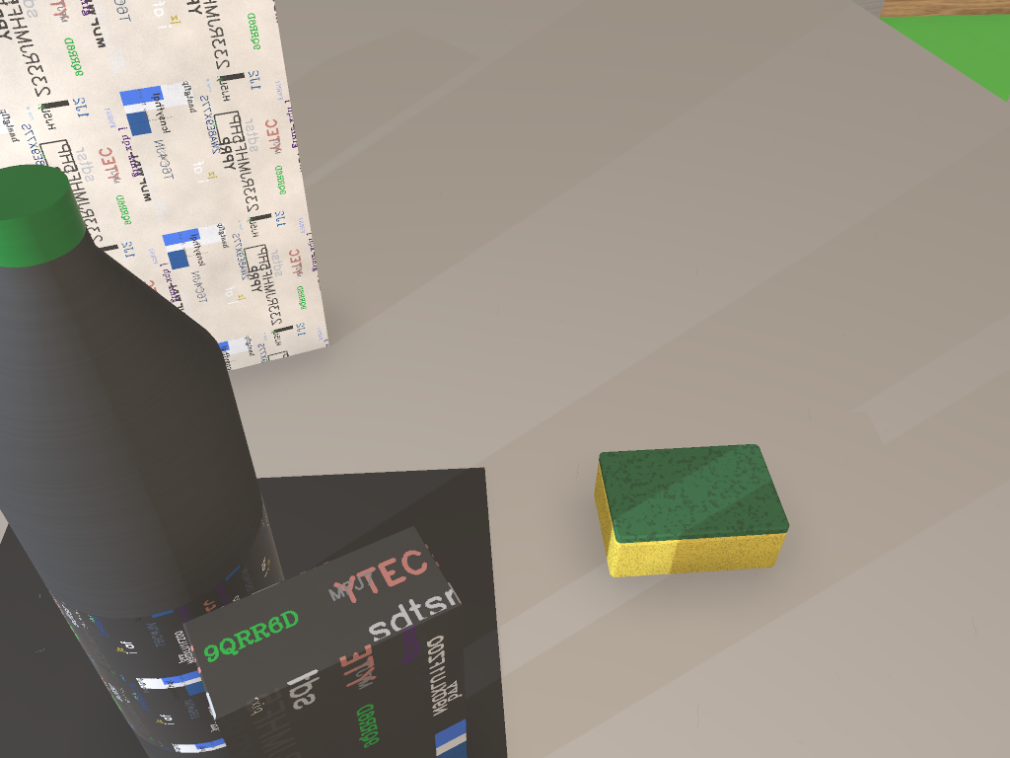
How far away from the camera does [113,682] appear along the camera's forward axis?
377 mm

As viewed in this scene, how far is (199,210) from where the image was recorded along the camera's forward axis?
1.849ft

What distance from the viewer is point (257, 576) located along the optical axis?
370 millimetres

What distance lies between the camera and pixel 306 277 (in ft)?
2.061

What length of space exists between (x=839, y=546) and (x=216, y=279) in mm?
437

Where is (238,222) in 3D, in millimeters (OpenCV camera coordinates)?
(-172, -101, 579)

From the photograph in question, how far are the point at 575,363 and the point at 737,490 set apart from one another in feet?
0.587

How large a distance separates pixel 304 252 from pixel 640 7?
74.3 centimetres

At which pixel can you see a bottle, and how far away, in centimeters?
[121, 462], 28.4 centimeters

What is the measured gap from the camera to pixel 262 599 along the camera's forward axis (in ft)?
1.034

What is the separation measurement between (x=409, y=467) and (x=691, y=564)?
0.628ft

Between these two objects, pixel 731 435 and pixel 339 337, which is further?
pixel 339 337

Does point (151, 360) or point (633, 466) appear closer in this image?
point (151, 360)

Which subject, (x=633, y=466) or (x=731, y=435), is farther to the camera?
(x=731, y=435)

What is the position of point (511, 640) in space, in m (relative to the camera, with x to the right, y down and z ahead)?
(0.004, 0.146, 0.503)

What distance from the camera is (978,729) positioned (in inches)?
18.49

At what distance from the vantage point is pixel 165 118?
0.518 m

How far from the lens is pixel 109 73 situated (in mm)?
490
